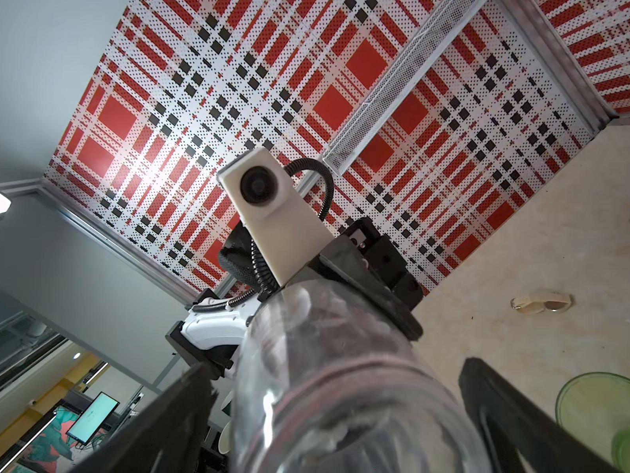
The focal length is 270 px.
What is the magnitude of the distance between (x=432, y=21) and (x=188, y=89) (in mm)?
560

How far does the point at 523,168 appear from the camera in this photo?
2.066 feet

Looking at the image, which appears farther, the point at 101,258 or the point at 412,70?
the point at 101,258

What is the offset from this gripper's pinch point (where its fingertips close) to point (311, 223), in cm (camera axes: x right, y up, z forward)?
(-0.9, 5.7, 8.7)

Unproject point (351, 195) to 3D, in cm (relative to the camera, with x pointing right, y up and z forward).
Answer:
(9.9, 10.2, 68.8)

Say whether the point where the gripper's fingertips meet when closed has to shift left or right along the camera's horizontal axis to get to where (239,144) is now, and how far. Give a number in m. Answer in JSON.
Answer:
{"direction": "left", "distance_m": 0.189}

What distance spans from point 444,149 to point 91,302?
109.0 centimetres

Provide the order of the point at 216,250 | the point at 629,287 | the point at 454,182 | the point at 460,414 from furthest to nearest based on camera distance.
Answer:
the point at 216,250
the point at 454,182
the point at 629,287
the point at 460,414

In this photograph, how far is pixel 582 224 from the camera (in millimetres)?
440

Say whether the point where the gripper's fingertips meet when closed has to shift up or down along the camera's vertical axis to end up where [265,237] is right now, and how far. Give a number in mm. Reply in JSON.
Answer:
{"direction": "up", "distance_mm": 48}

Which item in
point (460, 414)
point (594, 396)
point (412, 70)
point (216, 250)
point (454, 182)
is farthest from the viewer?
point (216, 250)

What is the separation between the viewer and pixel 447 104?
60.1 centimetres

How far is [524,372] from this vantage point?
0.383 meters

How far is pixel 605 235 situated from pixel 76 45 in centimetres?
108.3

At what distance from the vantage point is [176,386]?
0.081 metres

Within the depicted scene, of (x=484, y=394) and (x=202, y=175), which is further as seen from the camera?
(x=202, y=175)

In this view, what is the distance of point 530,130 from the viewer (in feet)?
1.974

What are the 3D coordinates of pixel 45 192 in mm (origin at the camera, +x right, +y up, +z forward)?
(-681, 105, 733)

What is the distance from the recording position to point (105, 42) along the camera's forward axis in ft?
2.078

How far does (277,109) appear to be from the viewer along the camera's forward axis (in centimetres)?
63.6

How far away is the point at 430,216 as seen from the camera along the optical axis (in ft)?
2.253

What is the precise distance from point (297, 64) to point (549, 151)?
649 mm

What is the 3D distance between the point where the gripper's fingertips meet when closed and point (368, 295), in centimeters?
3.6

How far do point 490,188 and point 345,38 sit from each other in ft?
1.623

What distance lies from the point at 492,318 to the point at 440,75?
50.9 cm

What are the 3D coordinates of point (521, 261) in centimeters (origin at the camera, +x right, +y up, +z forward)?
(42.0, -4.7, 50.4)
